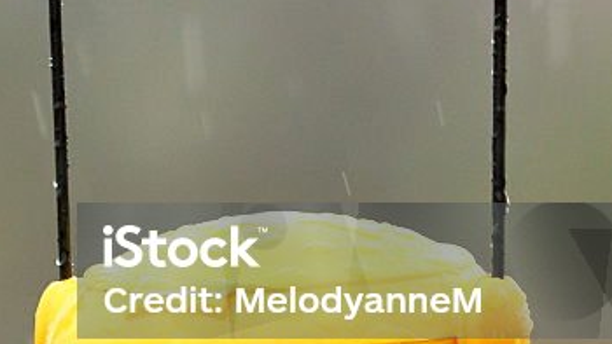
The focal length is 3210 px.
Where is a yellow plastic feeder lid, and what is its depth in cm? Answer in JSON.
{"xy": [282, 316], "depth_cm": 58.9}
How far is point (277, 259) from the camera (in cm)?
59.7
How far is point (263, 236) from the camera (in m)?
0.604
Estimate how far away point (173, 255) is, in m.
0.601
